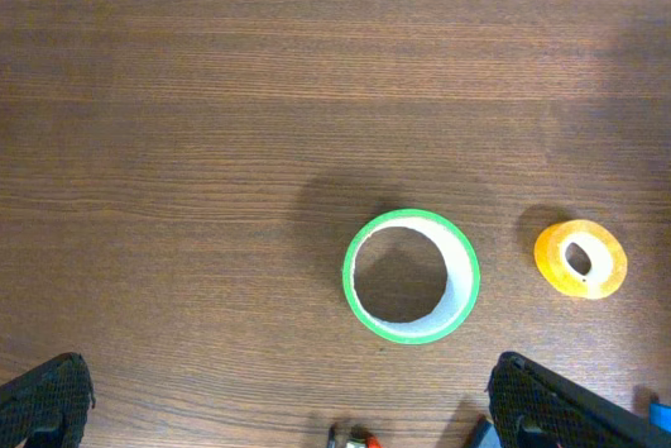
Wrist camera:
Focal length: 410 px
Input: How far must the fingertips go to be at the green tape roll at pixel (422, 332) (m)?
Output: 0.196 m
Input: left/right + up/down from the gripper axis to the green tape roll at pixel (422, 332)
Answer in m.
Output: 0.084 m to the right; 0.108 m down
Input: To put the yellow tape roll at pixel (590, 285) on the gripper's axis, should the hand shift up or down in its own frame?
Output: down
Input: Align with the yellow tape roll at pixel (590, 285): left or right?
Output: right
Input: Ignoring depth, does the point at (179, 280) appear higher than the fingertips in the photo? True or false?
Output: true
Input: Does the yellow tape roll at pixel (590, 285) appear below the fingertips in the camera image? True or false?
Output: false
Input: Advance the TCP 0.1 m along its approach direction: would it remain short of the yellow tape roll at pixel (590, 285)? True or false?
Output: true
